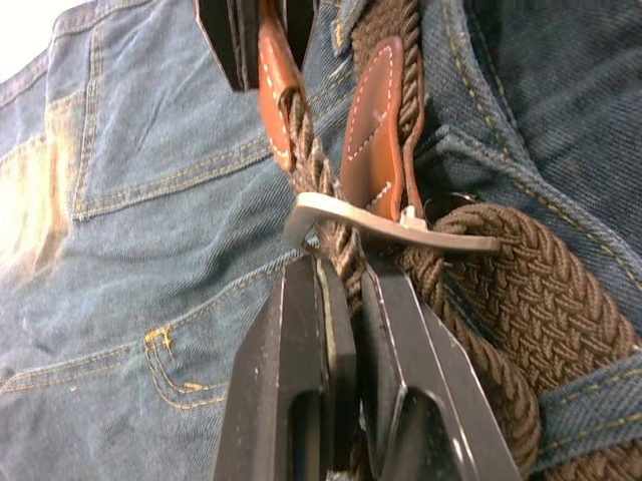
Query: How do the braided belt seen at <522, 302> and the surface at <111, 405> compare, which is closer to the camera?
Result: the braided belt seen at <522, 302>
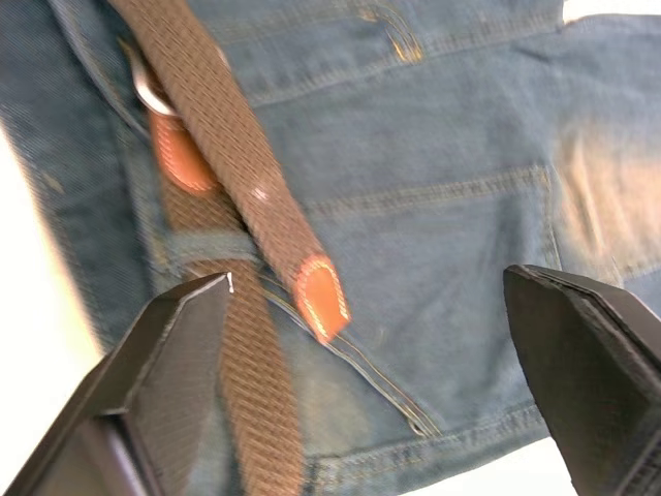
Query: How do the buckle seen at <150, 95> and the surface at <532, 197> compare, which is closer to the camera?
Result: the buckle seen at <150, 95>
